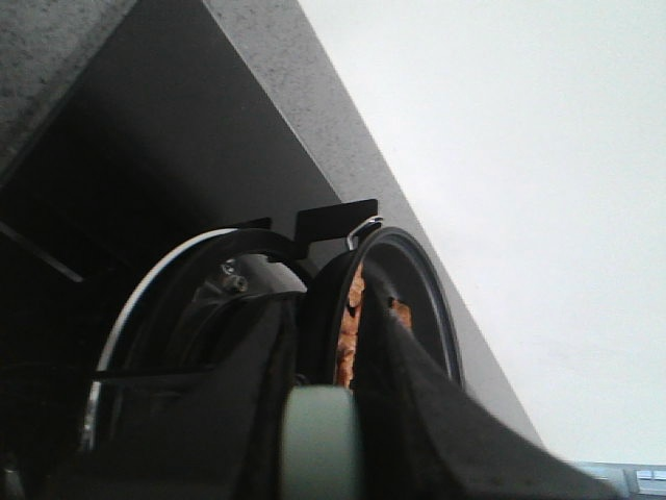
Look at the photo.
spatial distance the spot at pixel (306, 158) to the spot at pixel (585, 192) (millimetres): 272
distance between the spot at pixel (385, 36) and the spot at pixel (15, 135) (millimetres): 275
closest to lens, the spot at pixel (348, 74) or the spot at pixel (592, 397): spot at pixel (348, 74)
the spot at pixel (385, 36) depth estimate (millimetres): 380
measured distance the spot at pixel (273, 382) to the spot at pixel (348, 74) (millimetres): 360
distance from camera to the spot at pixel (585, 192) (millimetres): 462
